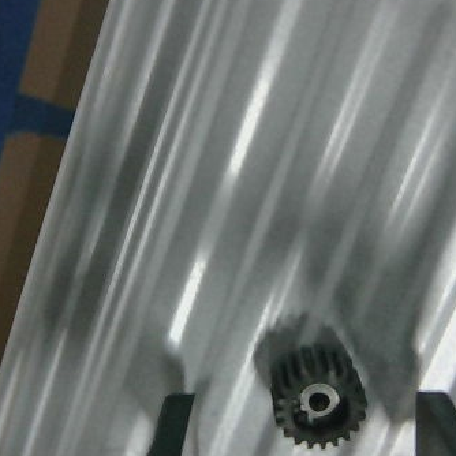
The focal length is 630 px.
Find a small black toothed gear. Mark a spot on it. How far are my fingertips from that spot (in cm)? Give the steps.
Where the fingertips would meet: pixel (306, 431), depth ≈ 16.0 cm
Small black toothed gear: pixel (320, 403), depth ≈ 15.0 cm
Forward = object depth - fingertip depth = 15.0 - 16.0 = -1.0 cm
Right of the fingertips ≈ 0.3 cm
Down from the fingertips ≈ -1.0 cm
Distance = sqrt(forward^2 + right^2 + down^2) = sqrt((-1.0)^2 + 0.3^2 + (-1.0)^2) = 1.4 cm
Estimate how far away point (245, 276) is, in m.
0.150
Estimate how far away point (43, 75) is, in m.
0.141
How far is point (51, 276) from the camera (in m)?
0.148
